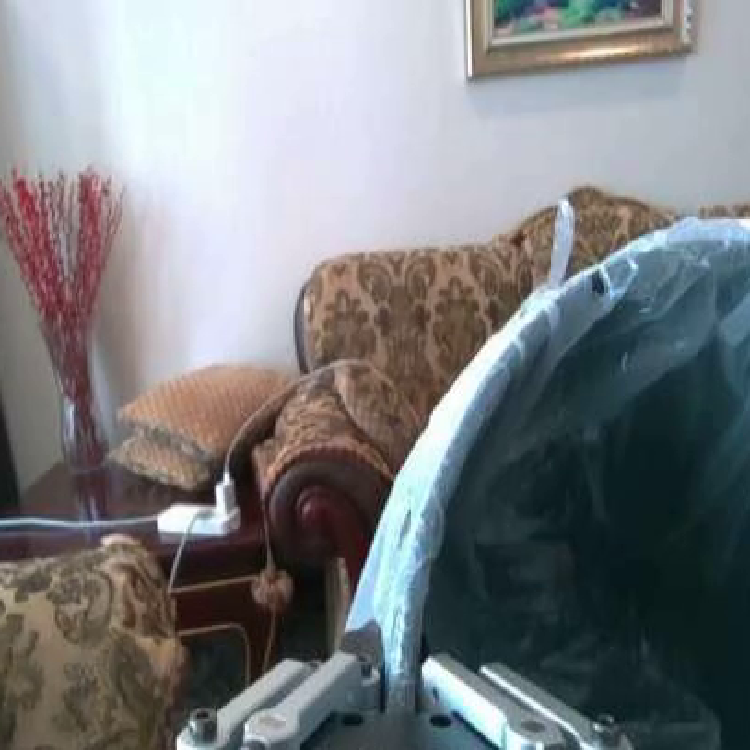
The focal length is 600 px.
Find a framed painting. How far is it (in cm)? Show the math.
Position in the image: (515, 34)
Opposite edges: (468, 37), (691, 37)
Span in pixels = 691 - 468 = 223 px
Real span ≈ 78.8 cm
Distance = focal length · real span / span in pixels = 600 · 78.8 / 223 = 212.0 cm
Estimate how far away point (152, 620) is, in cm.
92.3
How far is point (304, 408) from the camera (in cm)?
162.6
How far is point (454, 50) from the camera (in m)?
2.046
